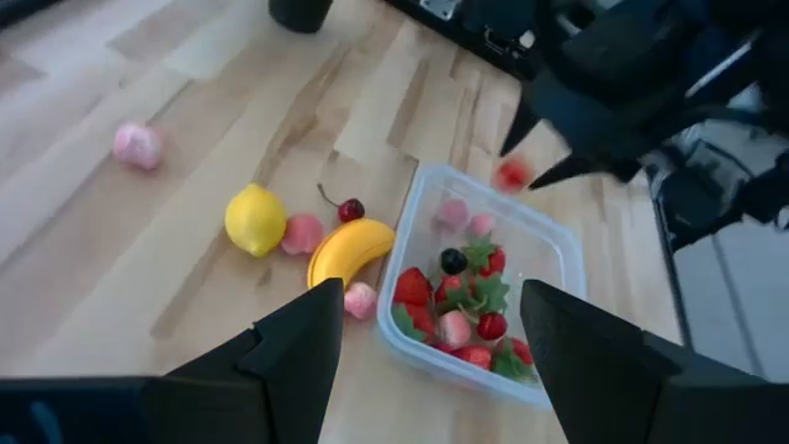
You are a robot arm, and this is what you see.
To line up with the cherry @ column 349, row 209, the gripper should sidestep left.
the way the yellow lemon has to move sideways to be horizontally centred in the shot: right.
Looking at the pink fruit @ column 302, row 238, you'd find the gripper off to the right in this shot.
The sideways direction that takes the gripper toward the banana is left.
